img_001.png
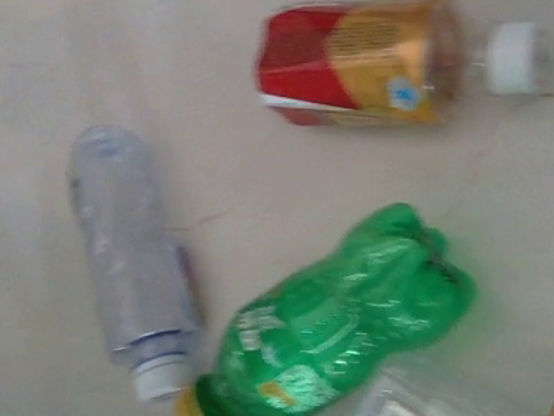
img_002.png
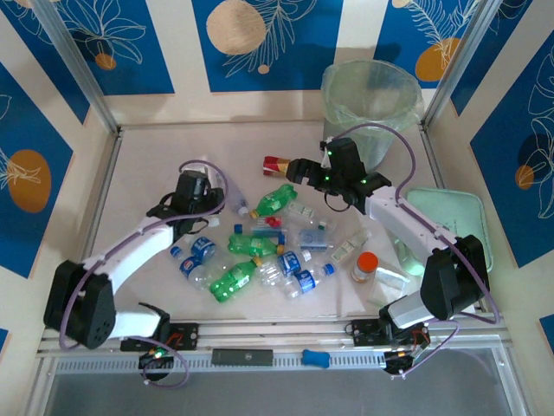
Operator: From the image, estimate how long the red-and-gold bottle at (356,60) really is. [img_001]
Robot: I make the red-and-gold bottle at (356,60) about 5.2 in.
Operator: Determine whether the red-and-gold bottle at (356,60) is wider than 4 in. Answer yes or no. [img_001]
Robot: No.
